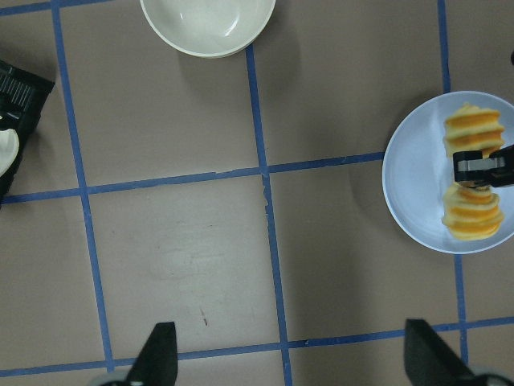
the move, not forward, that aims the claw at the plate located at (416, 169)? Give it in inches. Shift 7.3 inches to the right and 2.1 inches up.
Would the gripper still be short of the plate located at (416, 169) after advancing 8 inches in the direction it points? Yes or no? Yes.
